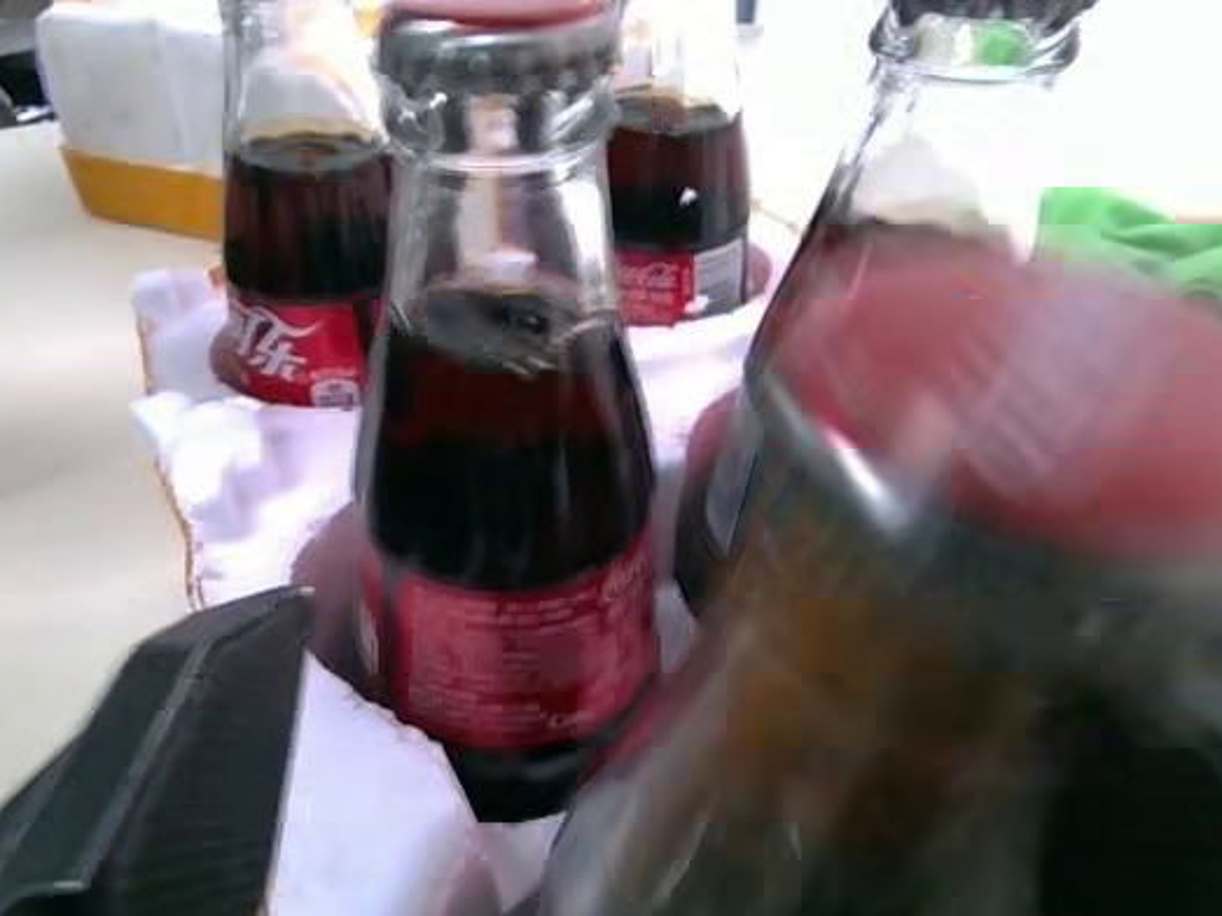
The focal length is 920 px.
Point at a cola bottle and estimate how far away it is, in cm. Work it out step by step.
Position in the image: (505, 461)
Opposite edges: (365, 410), (641, 410)
Size in the image = 641 − 365 = 276 px
Real size ≈ 4.2 cm
Depth = focal length × real size ÷ size in the image = 920 × 4.2 ÷ 276 = 14.0 cm
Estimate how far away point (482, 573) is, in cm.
13.6
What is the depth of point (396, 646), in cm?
14.7
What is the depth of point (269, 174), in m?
0.197
